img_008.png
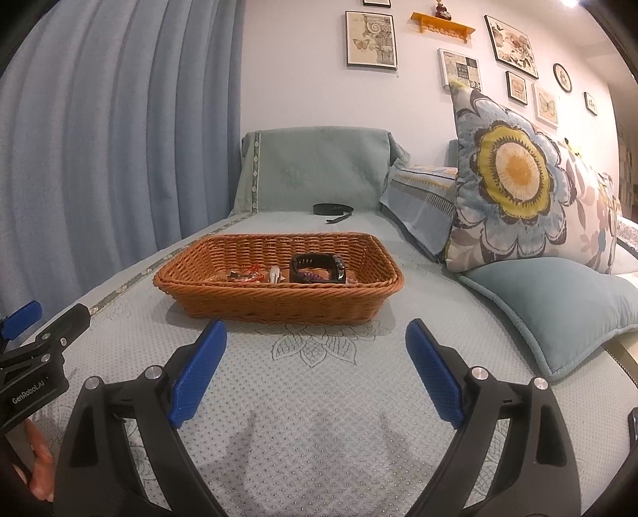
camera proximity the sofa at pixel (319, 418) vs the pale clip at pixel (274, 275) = The sofa.
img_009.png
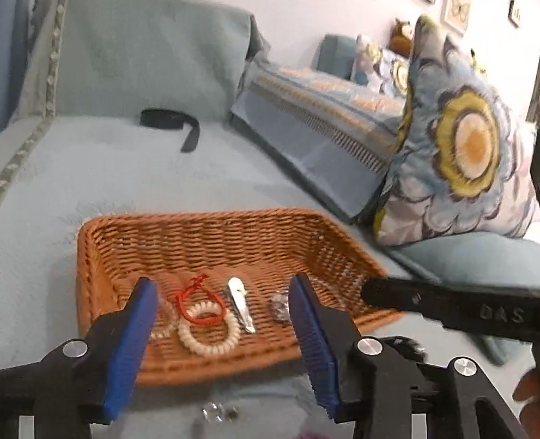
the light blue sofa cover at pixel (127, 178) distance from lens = 0.550 meters.
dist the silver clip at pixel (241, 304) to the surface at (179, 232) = 0.105 meters.
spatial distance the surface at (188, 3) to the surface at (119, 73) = 0.356 meters.
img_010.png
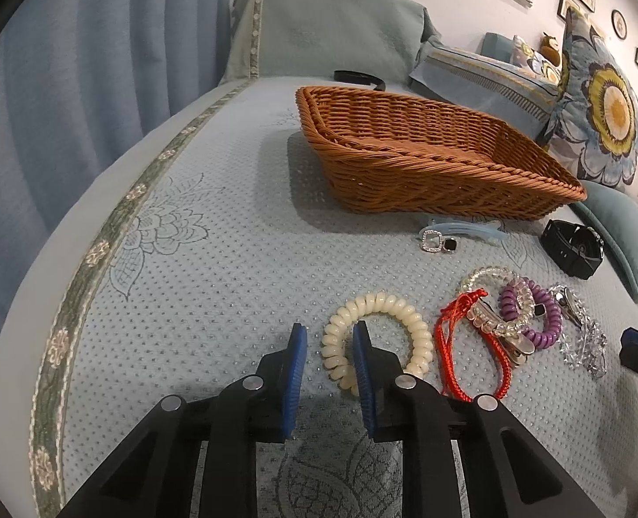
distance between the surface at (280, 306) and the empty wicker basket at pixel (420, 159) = 0.112 meters.
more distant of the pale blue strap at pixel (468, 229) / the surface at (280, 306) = The pale blue strap at pixel (468, 229).
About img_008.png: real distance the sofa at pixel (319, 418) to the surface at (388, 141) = 1.305 meters.
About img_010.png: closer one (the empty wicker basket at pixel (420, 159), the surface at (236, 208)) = The empty wicker basket at pixel (420, 159).
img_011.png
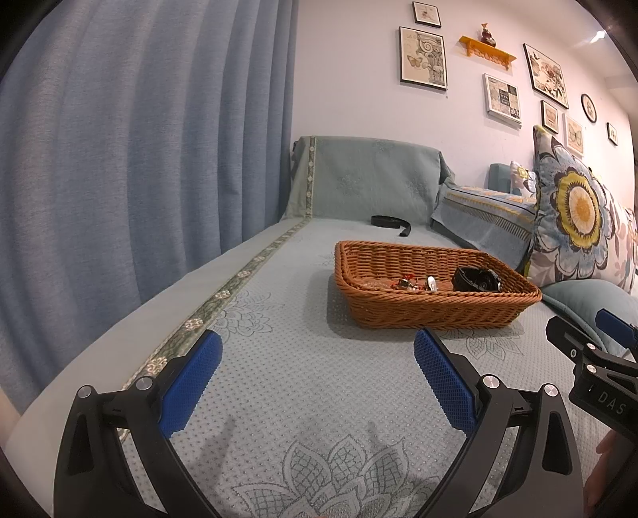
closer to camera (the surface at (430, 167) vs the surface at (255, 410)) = The surface at (255, 410).
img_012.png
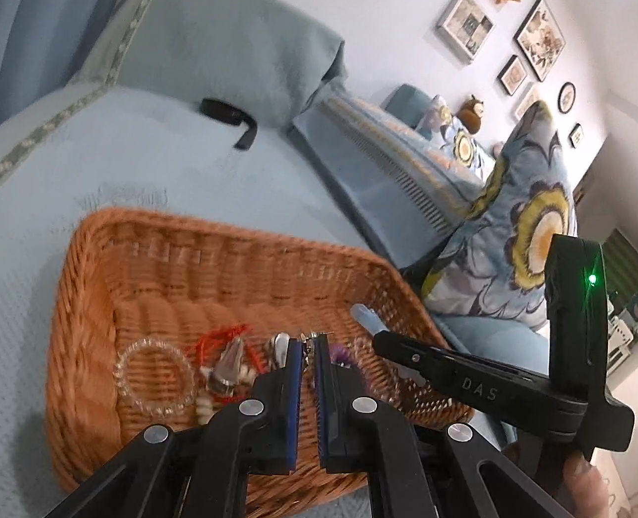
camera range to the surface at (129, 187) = 0.303 meters.
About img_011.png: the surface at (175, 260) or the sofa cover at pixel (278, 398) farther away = The surface at (175, 260).
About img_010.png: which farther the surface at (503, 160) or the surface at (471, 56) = The surface at (471, 56).
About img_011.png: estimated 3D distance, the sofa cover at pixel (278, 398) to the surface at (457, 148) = 1.581 meters.
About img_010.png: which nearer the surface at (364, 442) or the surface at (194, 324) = The surface at (364, 442).
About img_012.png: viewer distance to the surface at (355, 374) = 0.096 meters.
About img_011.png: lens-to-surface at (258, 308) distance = 0.319 meters.
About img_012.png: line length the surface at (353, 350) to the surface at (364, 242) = 0.333 meters.
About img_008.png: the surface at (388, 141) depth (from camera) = 1.164 meters.
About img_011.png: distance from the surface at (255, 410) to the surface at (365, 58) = 1.696 meters.
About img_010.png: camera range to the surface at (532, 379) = 0.108 meters.
